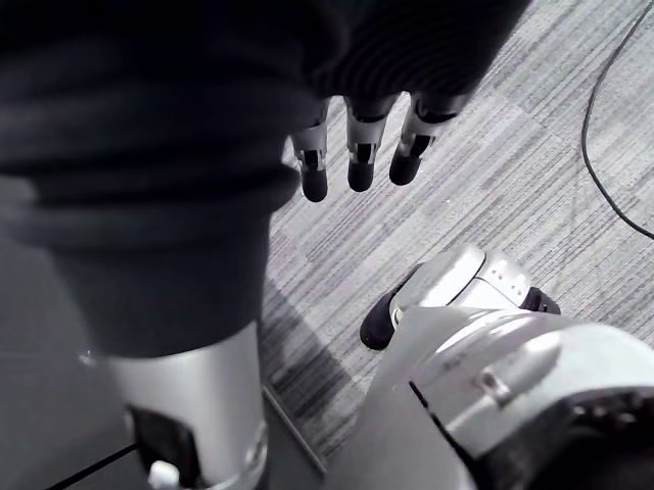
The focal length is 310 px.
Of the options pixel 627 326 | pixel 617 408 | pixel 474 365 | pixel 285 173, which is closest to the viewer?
pixel 285 173

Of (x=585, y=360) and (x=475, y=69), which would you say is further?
(x=585, y=360)

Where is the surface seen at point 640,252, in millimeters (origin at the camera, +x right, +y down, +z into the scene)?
(572, -8, 543)

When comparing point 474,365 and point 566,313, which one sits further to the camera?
point 566,313

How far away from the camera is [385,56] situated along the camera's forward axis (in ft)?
0.222

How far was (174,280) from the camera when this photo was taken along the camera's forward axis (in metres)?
0.060

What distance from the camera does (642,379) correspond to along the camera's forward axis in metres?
0.096

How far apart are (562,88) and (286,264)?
0.644 meters

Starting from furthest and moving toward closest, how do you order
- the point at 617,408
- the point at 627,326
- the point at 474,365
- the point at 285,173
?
the point at 627,326, the point at 474,365, the point at 617,408, the point at 285,173

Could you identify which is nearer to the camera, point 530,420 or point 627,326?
point 530,420

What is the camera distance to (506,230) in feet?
1.948

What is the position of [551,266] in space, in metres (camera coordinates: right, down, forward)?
(0.429, 0.018, 0.572)

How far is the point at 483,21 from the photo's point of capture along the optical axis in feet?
0.204

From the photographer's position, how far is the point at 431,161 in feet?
2.060

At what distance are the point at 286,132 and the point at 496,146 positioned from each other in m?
0.676

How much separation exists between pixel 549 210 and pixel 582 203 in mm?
58

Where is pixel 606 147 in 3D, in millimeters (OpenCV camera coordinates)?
(532, -203, 566)

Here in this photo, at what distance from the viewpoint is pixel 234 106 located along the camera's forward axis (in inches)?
2.01

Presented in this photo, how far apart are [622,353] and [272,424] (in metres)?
0.356

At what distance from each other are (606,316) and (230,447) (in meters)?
0.707

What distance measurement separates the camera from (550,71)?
1.940ft

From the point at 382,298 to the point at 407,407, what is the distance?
487 millimetres

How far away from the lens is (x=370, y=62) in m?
0.069
